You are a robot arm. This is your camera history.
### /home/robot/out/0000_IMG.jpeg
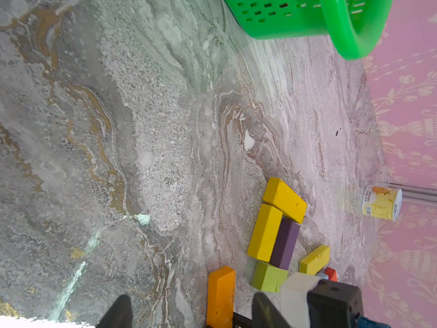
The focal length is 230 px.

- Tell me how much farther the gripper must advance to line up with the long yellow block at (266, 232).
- ~0.147 m
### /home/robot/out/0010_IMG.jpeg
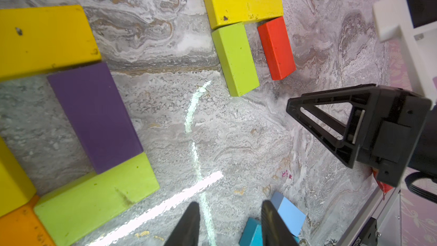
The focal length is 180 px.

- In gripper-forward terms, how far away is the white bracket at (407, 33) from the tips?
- ~0.086 m
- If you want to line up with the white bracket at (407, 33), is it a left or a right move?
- right
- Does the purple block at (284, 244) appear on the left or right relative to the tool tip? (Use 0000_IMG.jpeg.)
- right
